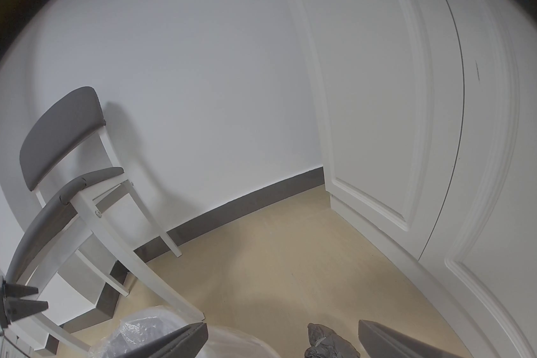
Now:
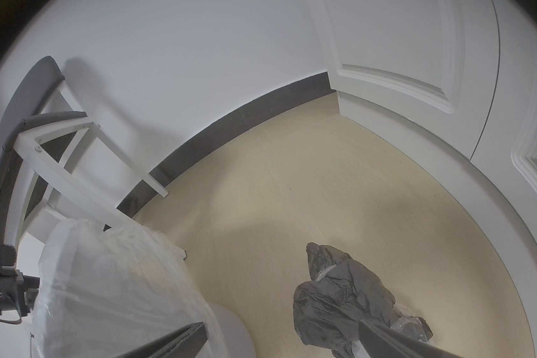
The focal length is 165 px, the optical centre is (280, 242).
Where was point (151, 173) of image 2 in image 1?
[168, 233]
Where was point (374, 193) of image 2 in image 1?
[352, 281]
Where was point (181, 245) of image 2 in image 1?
[198, 307]
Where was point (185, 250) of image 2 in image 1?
[203, 312]
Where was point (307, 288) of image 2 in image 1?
[311, 350]
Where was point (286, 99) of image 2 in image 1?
[289, 188]
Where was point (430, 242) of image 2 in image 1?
[389, 316]
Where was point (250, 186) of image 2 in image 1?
[260, 266]
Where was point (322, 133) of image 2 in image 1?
[317, 226]
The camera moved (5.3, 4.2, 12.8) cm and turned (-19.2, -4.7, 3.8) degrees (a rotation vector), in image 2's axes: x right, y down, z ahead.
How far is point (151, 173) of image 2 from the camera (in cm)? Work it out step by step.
Same point in image 1: (168, 233)
Lens distortion: too large to triangulate
Depth by eye ≈ 52.9 cm
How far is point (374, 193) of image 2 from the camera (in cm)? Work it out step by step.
Same point in image 1: (352, 281)
Lens distortion: too large to triangulate
Depth by eye ≈ 26.4 cm
